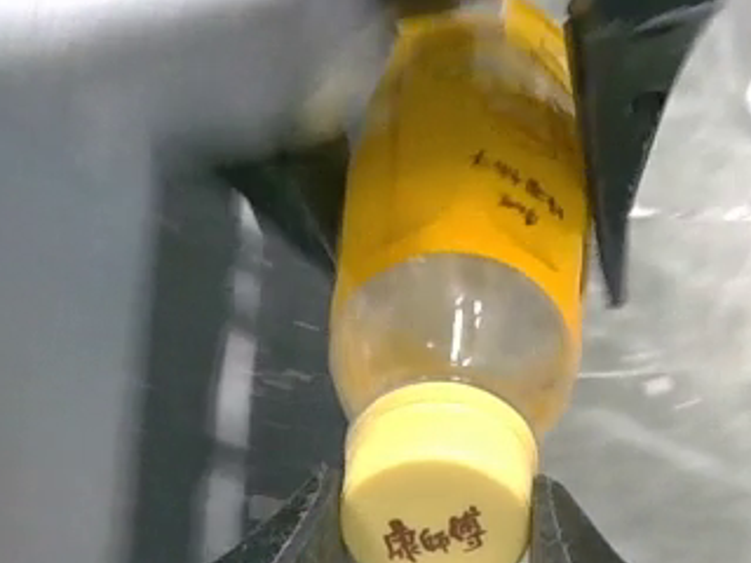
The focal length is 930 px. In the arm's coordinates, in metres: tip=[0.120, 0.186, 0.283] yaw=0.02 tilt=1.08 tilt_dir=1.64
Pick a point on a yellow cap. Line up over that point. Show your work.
Yellow cap: at (442, 458)
Spot straight below the gripper: (434, 503)
Gap right in the image ≈ 0.003 m
Gap up in the image ≈ 0.005 m
Image right, in the arm's axes = (cos(yaw), sin(yaw)) = (cos(0.02), sin(0.02)) = (1.000, 0.020)
Image up, in the arm's axes = (-sin(yaw), cos(yaw)) = (-0.020, 1.000)
Move = gap right * image right + gap up * image up = 0.003 * (1.000, 0.020) + 0.005 * (-0.020, 1.000) = (0.003, 0.005) m
New position = tip + move = (0.120, 0.186) + (0.003, 0.005) = (0.123, 0.191) m
Length of the move = sqrt(0.003^2 + 0.005^2) = 0.006 m
Already lined up (within 0.02 m)? 0.006 < 0.02, so yes
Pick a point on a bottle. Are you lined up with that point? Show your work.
Bottle: at (463, 219)
Spot straight below the gripper: (434, 503)
Gap right in the image ≈ 0.003 m
Gap up in the image ≈ 0.052 m
Image right, in the arm's axes = (cos(yaw), sin(yaw)) = (cos(0.02), sin(0.02)) = (1.000, 0.020)
Image up, in the arm's axes = (-sin(yaw), cos(yaw)) = (-0.020, 1.000)
Move = gap right * image right + gap up * image up = 0.003 * (1.000, 0.020) + 0.052 * (-0.020, 1.000) = (0.002, 0.052) m
New position = tip + move = (0.120, 0.186) + (0.002, 0.052) = (0.122, 0.238) m
Length of the move = sqrt(0.002^2 + 0.052^2) = 0.052 m
Lined up (within 0.02 m)? 0.052 >= 0.02, so no
